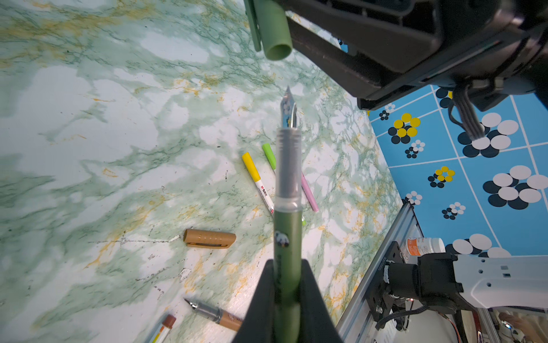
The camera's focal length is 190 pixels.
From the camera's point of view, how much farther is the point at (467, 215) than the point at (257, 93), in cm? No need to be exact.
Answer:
24 centimetres.
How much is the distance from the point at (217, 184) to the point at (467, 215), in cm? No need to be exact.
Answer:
72 centimetres.
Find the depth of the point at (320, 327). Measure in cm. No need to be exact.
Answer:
6 centimetres.
